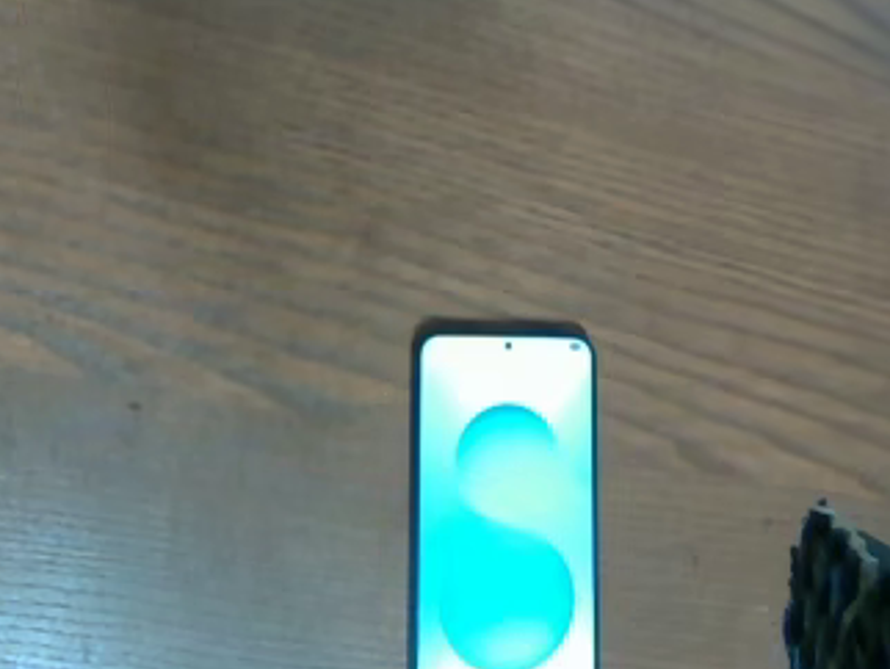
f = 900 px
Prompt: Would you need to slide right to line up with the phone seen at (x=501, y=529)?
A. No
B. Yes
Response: B

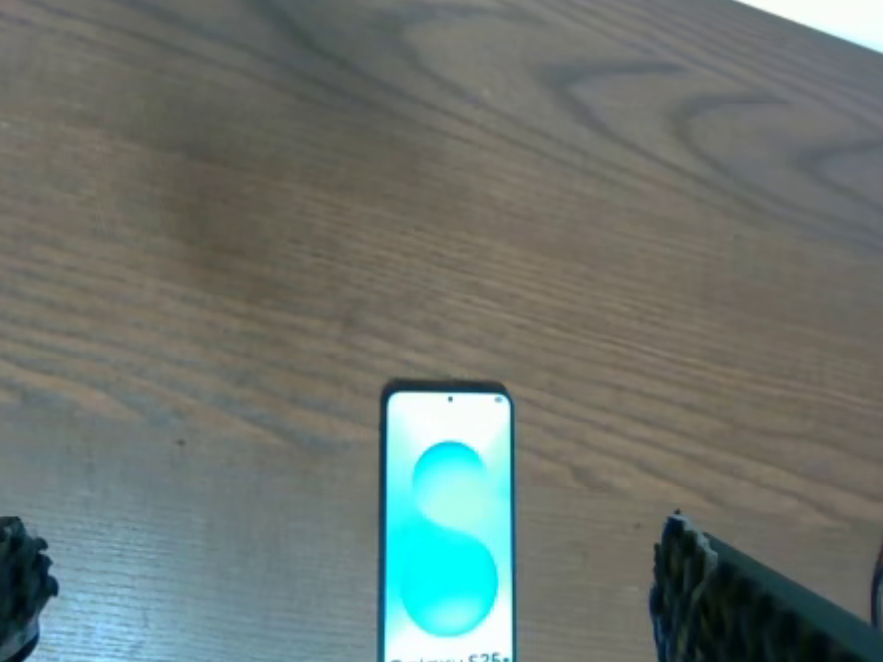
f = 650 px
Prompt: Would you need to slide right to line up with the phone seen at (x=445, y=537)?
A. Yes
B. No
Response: A

